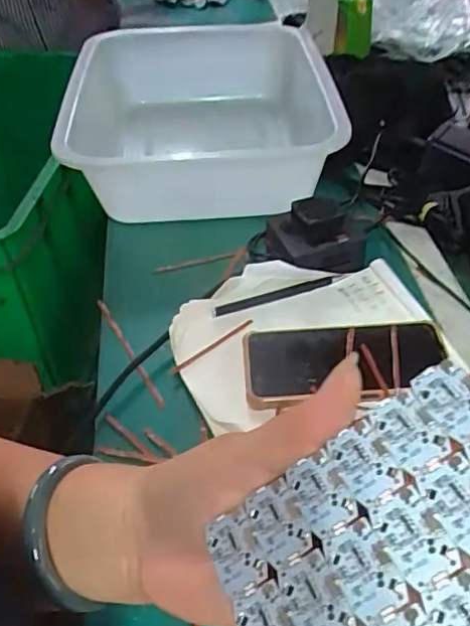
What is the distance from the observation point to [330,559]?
0.570ft

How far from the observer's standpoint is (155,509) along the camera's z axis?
0.709 feet

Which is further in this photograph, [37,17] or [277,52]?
[37,17]

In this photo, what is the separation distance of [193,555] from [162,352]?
29.9 cm

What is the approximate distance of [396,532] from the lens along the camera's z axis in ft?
0.55

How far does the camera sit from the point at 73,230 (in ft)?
3.26

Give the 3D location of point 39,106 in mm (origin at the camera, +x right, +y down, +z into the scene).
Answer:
(-372, -392, 1160)

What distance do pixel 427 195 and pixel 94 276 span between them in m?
0.46

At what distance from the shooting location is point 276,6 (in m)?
1.24

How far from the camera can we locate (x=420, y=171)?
0.68 m

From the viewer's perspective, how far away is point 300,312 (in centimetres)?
53.4

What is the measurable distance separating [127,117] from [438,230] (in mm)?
508

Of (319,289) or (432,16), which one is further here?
(432,16)

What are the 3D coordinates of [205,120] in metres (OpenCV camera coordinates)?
(-0.043, -0.288, 0.901)

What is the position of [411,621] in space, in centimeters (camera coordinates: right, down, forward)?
(4.9, 8.6, 15.2)

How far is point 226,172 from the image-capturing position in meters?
0.58

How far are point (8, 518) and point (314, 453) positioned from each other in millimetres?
162

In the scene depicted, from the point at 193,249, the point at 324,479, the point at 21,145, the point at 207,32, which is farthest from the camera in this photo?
the point at 21,145

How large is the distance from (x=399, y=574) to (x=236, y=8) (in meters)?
1.36

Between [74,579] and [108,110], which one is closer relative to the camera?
[74,579]

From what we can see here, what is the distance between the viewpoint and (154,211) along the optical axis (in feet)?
2.10

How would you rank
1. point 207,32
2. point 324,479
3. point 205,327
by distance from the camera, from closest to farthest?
point 324,479, point 205,327, point 207,32
